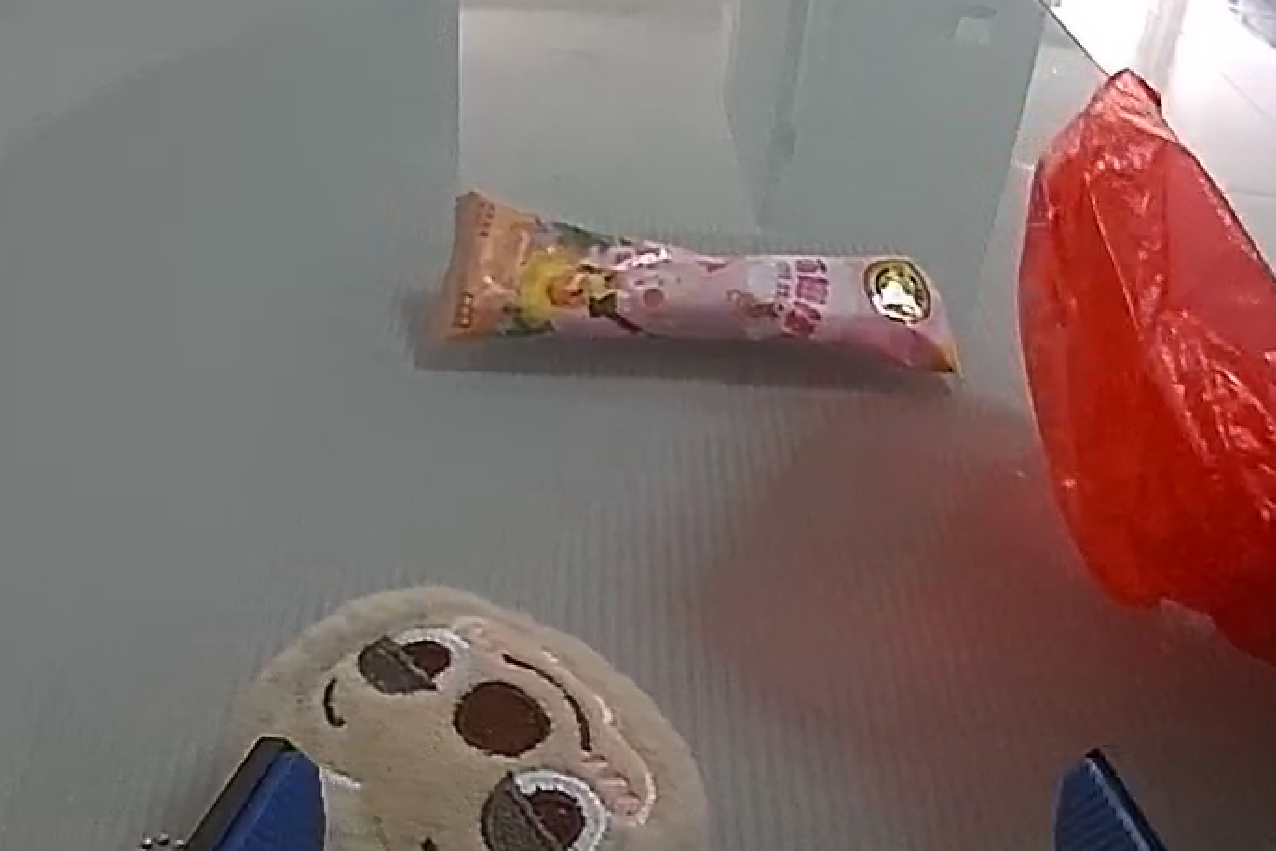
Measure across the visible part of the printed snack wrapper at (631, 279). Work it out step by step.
Physical size ≈ 12.4 cm
Opposite edges: (449, 268), (937, 298)
Size in the image = √((937 − 449)² + (298 − 268)²) = 489 px
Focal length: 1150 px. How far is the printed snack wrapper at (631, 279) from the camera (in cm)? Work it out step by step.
Depth = focal length × physical size ÷ size in the image = 1150 × 12.4 ÷ 489 = 29.2 cm
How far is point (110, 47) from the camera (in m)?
0.429
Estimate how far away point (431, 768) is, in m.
0.145
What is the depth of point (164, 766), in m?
0.187
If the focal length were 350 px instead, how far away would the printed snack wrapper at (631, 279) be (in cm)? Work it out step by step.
Depth = focal length × physical size ÷ size in the image = 350 × 12.4 ÷ 489 = 8.9 cm
